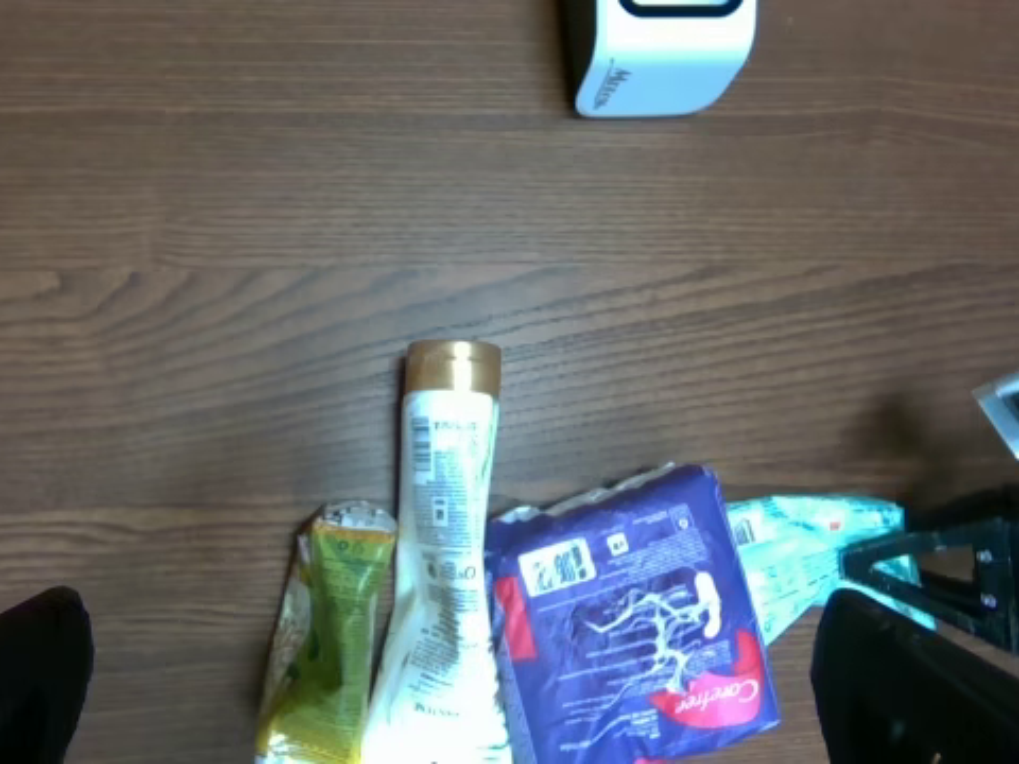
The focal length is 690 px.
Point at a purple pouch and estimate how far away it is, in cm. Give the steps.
Location: (629, 646)
Endpoints: (496, 656), (748, 595)
Size in pixels = √((748 − 496)² + (656 − 595)²) = 259 px
Actual size ≈ 12.1 cm
Depth = focal length × actual size ÷ size in pixels = 690 × 12.1 ÷ 259 = 32.2 cm
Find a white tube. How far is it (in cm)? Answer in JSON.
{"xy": [434, 722], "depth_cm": 31.7}
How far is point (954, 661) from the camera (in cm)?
7.1
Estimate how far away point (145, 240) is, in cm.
36.7
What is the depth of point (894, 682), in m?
0.08
